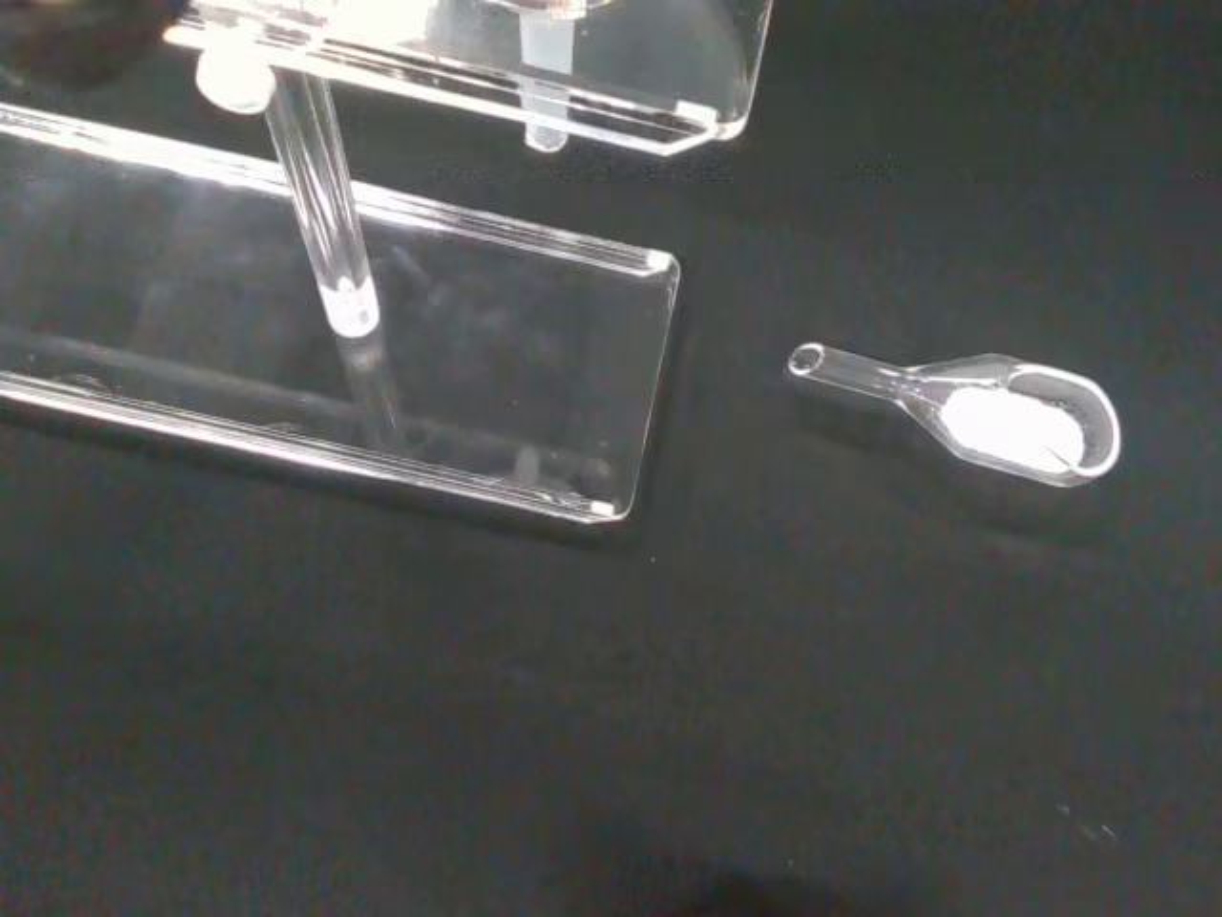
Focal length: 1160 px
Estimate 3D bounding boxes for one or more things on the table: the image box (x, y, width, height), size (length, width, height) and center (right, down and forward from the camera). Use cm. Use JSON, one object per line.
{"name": "clear glass scoop", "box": [787, 344, 334, 143], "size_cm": [10.5, 3.2, 2.2], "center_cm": [11.1, -1.8, 37.5]}

